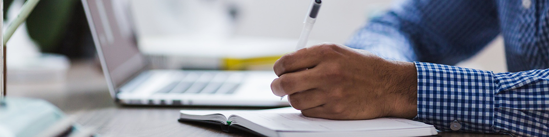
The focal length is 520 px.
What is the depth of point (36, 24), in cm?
81.8
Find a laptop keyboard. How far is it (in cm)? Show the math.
Position in the image: (205, 82)
Edge pixels: (156, 91), (243, 78)
Size in the image = sqrt((243 - 156)^2 + (91 - 78)^2) = 88 px
Actual size: about 10.8 cm
Depth = focal length * actual size / size in the image = 520 * 10.8 / 88 = 63.8 cm
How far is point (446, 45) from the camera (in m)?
0.770
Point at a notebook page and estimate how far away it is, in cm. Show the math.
Position in the image: (323, 123)
Edge pixels: (230, 119), (431, 126)
Size in the image = sqrt((431 - 230)^2 + (126 - 119)^2) = 201 px
Actual size: about 15.5 cm
Depth = focal length * actual size / size in the image = 520 * 15.5 / 201 = 40.1 cm
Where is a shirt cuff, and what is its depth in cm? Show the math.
Position in the image: (455, 97)
Edge pixels: (417, 82), (493, 113)
Size in the image = sqrt((493 - 417)^2 + (113 - 82)^2) = 82 px
Actual size: about 6.8 cm
Depth = focal length * actual size / size in the image = 520 * 6.8 / 82 = 43.1 cm
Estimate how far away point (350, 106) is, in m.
0.417
